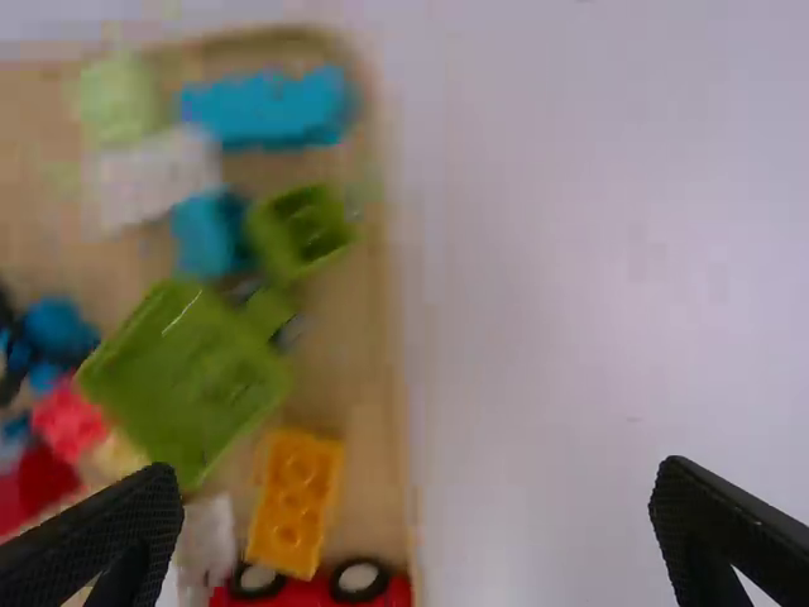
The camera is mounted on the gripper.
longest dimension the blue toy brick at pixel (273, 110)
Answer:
End to end, the blue toy brick at pixel (273, 110) spans about 7.3cm.
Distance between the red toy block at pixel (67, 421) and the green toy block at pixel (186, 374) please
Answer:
A string stretched from the red toy block at pixel (67, 421) to the green toy block at pixel (186, 374) would measure 8.9cm.
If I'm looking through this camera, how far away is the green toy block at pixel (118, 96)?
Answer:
Measured from the camera, the green toy block at pixel (118, 96) is 22.0cm away.
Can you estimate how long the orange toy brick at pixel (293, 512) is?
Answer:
Measured end to end, the orange toy brick at pixel (293, 512) is approximately 6.4cm.
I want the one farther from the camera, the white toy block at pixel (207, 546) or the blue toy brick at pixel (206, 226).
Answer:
Given the white toy block at pixel (207, 546) and the blue toy brick at pixel (206, 226), the farther one from the lens is the white toy block.
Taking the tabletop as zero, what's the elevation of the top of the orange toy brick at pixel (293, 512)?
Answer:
Measured up from the tabletop, the highest point of the orange toy brick at pixel (293, 512) is at 2.3cm.
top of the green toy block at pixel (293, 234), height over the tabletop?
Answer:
The top of the green toy block at pixel (293, 234) is 2.8cm above the tabletop.
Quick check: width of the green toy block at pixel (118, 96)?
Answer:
The real width of the green toy block at pixel (118, 96) is roughly 3.8cm.
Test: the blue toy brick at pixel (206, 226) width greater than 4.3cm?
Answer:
no
